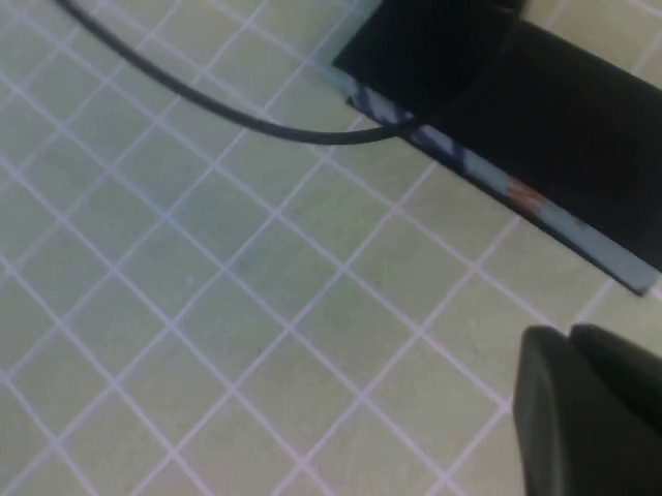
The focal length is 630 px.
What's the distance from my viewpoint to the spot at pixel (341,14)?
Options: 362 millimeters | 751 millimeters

362 millimeters

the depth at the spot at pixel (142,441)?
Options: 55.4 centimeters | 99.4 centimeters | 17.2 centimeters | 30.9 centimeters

30.9 centimeters

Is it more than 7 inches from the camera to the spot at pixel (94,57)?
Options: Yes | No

Yes

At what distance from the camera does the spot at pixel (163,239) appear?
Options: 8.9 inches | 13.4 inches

13.4 inches

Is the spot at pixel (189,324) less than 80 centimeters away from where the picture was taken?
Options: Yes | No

Yes

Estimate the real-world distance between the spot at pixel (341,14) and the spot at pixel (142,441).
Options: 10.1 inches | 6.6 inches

10.1 inches

